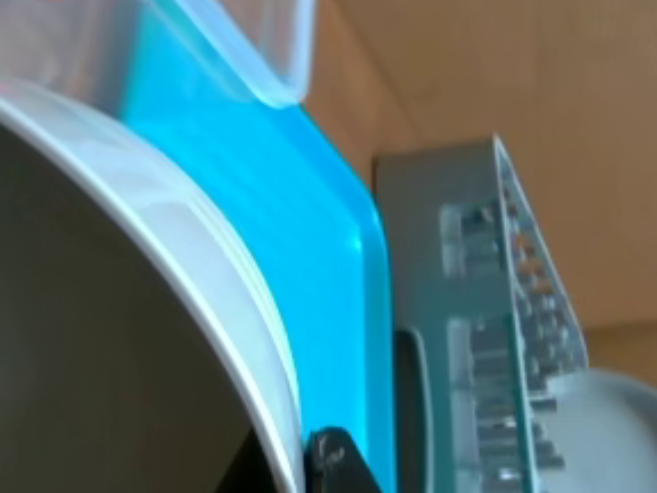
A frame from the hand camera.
<question>Need the farther of the spot at pixel [311, 288] and the spot at pixel [532, 395] from the camera.</question>
<answer>the spot at pixel [532, 395]</answer>
<question>Nearer to camera: the spot at pixel [42, 201], or the spot at pixel [163, 39]?</question>
<answer>the spot at pixel [42, 201]</answer>
<question>Relative to the camera, is the spot at pixel [350, 33] nearer than the spot at pixel [350, 233]?</question>
<answer>nope</answer>
<question>Depth estimate for the spot at pixel [555, 122], please. In inches, please. Round it.</question>
<answer>31 inches</answer>
